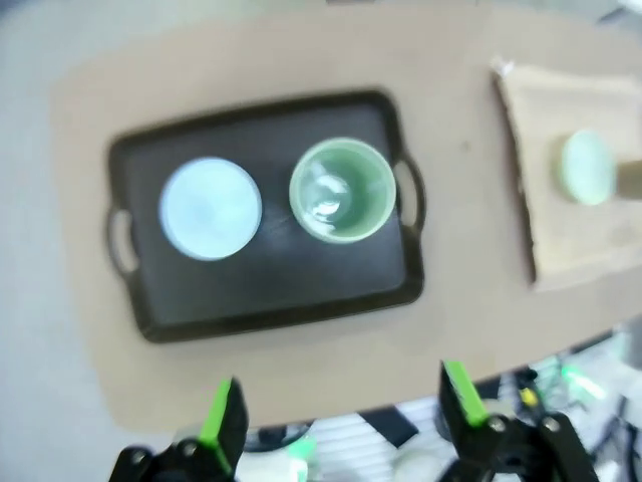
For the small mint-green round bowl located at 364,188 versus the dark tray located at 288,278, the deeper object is the dark tray.
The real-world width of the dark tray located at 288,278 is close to 29.1 centimetres.
